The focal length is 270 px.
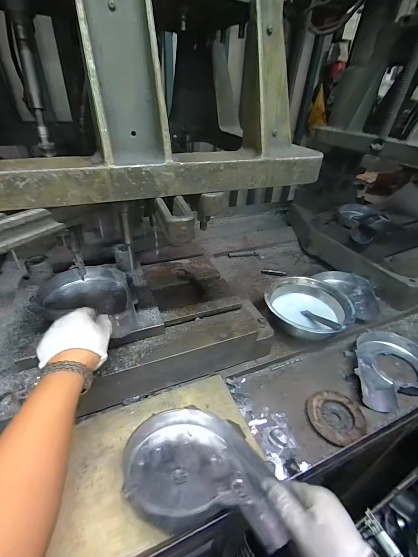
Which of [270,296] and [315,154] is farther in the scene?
[270,296]

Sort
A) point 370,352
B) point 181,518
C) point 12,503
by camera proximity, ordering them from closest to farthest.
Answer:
point 12,503 → point 181,518 → point 370,352

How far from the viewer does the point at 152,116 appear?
0.972 feet

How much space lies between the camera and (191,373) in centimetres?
48.2

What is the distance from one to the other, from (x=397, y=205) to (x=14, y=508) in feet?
4.329

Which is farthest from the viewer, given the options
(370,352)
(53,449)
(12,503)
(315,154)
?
(370,352)

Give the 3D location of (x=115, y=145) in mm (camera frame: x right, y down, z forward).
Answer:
(-101, -143, 293)

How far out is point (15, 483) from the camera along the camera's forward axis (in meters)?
0.217

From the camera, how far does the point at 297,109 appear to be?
4.789 feet

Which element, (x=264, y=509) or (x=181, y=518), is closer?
(x=181, y=518)

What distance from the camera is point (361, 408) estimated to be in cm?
49.4

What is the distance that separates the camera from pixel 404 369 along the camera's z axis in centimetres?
58.6

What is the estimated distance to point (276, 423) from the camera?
18.28 inches

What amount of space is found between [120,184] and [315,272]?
75.5 centimetres

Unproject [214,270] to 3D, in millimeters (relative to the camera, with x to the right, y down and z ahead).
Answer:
(12, -18, 655)

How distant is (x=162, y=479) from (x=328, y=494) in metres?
0.189

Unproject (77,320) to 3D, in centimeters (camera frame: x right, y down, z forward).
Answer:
(-17.6, 5.7, 36.6)

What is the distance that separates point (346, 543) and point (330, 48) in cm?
178.7

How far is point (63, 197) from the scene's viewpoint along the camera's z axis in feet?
0.866

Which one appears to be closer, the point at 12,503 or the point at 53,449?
the point at 12,503

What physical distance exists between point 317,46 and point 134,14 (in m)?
1.450

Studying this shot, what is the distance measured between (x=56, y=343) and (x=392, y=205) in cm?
124.6

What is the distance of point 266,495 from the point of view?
12.19 inches
